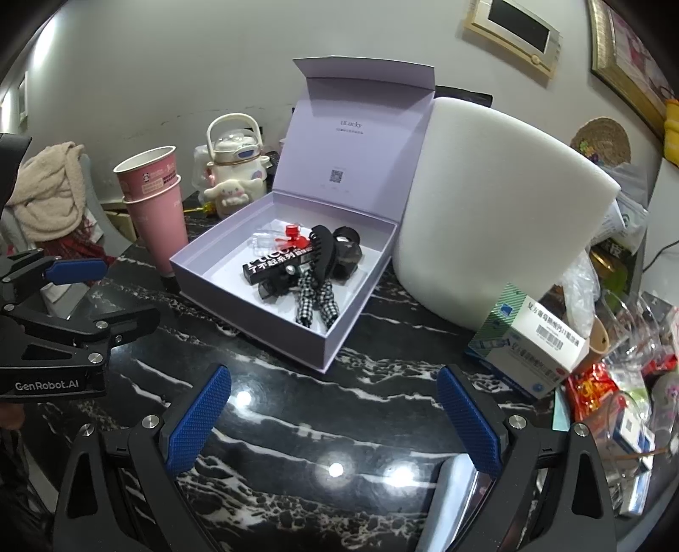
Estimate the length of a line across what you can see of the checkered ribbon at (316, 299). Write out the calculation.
Real size ≈ 4.2 cm
Edge pixels: (297, 298), (334, 300)
Apparent size = √((334 - 297)² + (300 - 298)²) = 37 px
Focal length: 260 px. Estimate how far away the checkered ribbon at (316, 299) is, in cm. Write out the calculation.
Depth = focal length · real size / apparent size = 260 · 4.2 / 37 = 29.5 cm
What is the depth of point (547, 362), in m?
0.192
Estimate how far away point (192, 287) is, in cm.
28.2
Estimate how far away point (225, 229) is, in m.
0.351
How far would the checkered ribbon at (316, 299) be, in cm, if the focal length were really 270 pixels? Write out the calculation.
Depth = focal length · real size / apparent size = 270 · 4.2 / 37 = 30.6 cm
